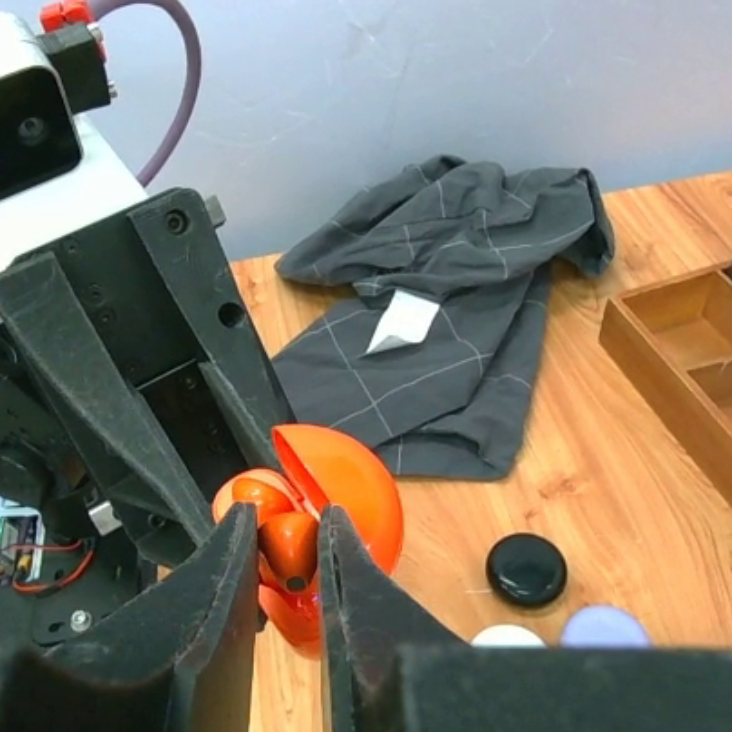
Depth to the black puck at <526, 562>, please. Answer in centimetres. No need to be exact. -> The black puck at <526, 562> lies at roughly 43 centimetres from the camera.
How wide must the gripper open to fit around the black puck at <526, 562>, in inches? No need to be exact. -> A grasp on the black puck at <526, 562> requires a jaw opening of about 2 inches.
